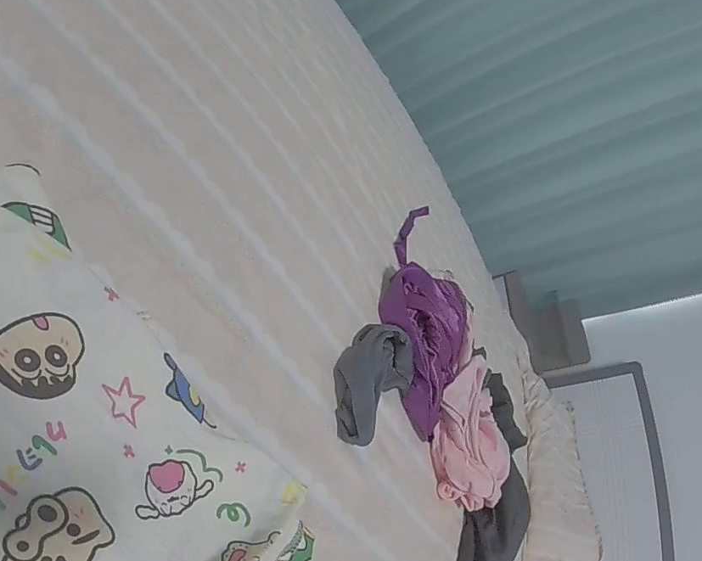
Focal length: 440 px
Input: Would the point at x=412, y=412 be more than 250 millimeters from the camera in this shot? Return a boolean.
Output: true
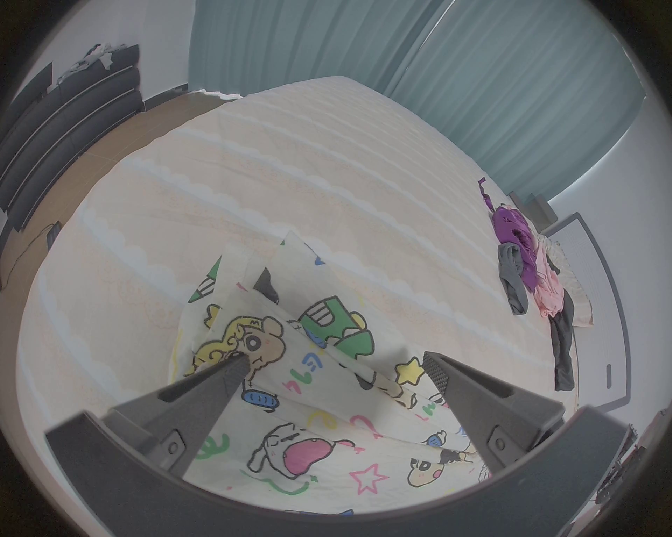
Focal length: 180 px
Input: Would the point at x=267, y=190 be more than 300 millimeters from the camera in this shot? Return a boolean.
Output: false
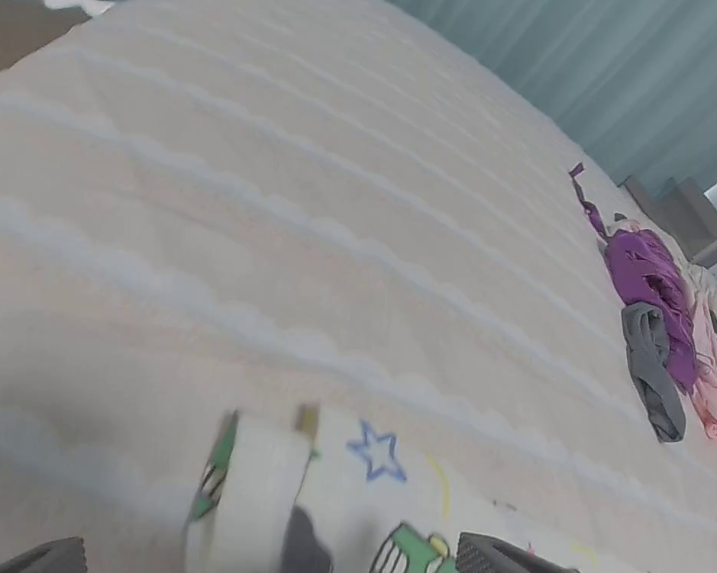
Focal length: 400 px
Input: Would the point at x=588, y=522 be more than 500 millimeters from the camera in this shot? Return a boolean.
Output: false
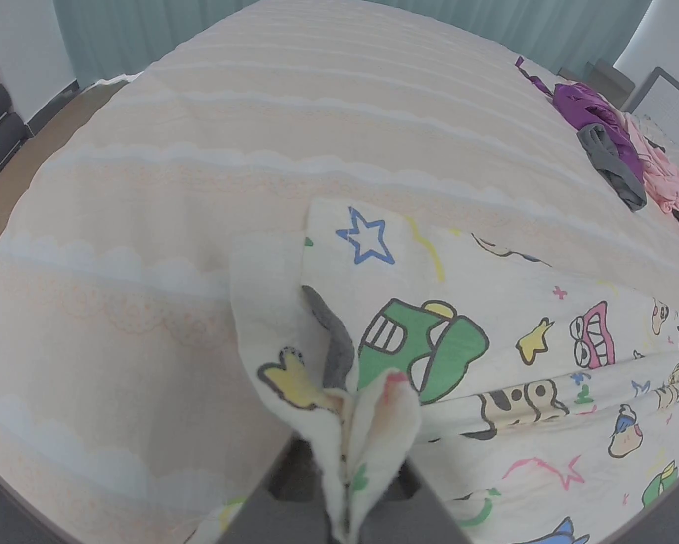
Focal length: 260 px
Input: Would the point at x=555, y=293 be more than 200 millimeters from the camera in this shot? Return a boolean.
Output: false
